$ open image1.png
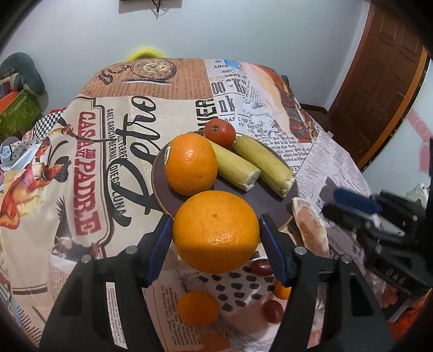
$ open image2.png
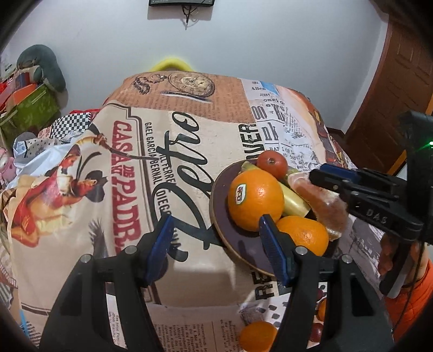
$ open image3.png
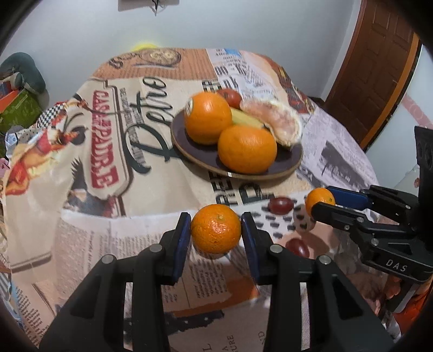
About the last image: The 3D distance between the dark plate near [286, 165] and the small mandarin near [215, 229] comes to 5.5 inches.
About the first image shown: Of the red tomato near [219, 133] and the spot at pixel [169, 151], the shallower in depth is the spot at pixel [169, 151].
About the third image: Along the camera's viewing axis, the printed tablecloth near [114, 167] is 7.2 inches out.
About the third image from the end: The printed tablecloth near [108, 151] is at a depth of 9.0 inches.
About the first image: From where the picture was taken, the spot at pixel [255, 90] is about 15.1 inches away.
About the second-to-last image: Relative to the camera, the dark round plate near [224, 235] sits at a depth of 6.4 inches.
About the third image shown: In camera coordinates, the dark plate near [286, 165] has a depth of 7.8 inches.
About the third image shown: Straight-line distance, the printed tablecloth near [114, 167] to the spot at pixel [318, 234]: 10.4 inches.
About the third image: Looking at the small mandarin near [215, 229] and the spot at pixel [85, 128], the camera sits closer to the small mandarin near [215, 229].
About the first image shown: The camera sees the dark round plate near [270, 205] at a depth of 8.0 inches.
